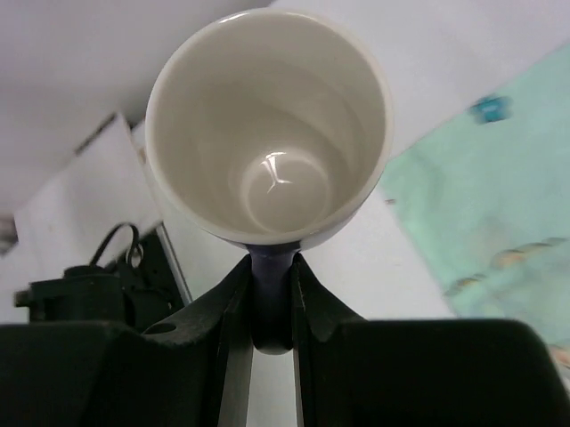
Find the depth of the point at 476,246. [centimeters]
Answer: 28.5
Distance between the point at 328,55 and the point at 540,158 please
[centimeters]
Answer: 24.7
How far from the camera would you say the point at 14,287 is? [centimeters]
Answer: 53.5
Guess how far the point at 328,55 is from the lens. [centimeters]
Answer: 11.8
